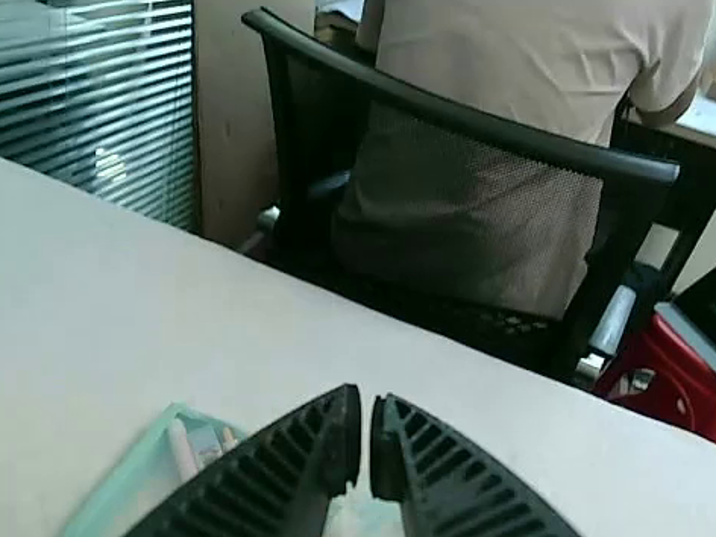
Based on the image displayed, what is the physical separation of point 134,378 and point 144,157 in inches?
36.85

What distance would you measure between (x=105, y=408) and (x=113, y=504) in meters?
0.085

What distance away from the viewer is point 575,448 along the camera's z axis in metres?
0.548

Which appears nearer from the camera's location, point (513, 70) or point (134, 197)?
point (513, 70)

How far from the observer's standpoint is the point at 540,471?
1.704ft

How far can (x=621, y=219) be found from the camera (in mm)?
698

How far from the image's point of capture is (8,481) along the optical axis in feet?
1.384

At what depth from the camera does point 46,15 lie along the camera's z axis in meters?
1.070

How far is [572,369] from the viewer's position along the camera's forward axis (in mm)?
873

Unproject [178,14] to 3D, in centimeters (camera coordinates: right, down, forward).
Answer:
(-33.4, -47.4, 132.6)

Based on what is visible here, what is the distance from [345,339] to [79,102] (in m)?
0.803

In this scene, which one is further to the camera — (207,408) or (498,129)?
(498,129)

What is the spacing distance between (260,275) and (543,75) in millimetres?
530

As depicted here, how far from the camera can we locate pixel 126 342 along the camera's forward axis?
551mm

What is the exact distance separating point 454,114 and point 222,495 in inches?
25.09

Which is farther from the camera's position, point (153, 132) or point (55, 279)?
point (153, 132)

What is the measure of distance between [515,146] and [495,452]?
0.312m

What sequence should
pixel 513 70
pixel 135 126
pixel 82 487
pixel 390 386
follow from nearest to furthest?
pixel 82 487, pixel 390 386, pixel 513 70, pixel 135 126

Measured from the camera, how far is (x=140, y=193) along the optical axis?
1389mm

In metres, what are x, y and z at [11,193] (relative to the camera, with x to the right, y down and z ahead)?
(-0.343, -0.074, 0.706)

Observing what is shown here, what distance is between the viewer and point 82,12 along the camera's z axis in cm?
112.8

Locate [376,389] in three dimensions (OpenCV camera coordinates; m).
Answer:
(0.016, 0.100, 0.562)

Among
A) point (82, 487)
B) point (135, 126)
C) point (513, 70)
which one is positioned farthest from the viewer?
point (135, 126)
